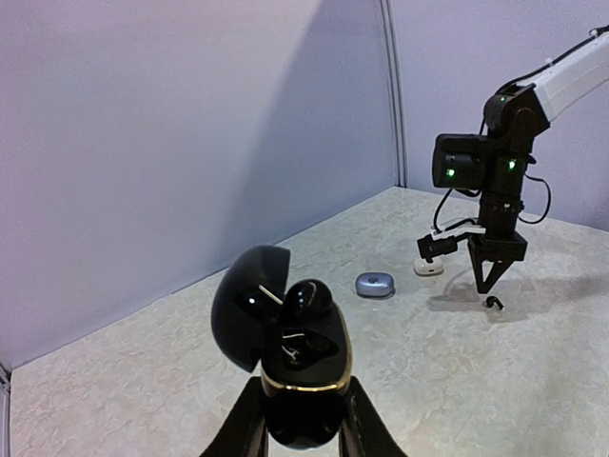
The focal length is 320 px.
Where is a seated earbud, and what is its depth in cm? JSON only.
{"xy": [306, 297], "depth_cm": 8.4}
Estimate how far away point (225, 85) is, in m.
0.594
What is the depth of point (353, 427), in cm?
6.7
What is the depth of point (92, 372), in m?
0.398
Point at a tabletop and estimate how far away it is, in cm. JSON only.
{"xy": [114, 400], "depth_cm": 34.9}
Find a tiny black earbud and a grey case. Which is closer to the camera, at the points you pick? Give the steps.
Tiny black earbud: pixel (493, 302), depth ≈ 42.6 cm
Grey case: pixel (376, 285), depth ≈ 49.9 cm
Comparison: 42.6 < 49.9
Closer: tiny black earbud
